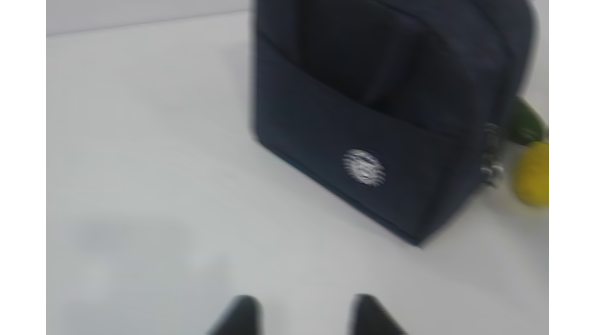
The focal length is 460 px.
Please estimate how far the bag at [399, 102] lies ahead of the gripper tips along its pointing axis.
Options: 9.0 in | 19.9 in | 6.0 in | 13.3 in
9.0 in

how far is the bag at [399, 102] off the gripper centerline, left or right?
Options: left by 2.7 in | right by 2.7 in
right by 2.7 in

